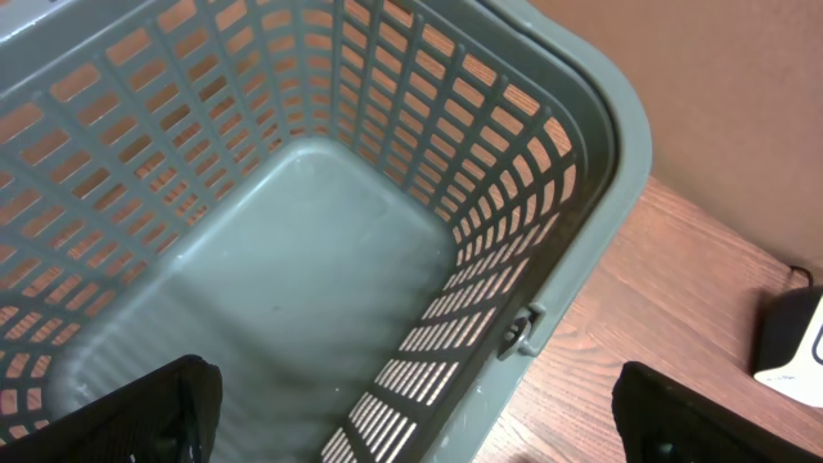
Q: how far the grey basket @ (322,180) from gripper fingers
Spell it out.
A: forty centimetres
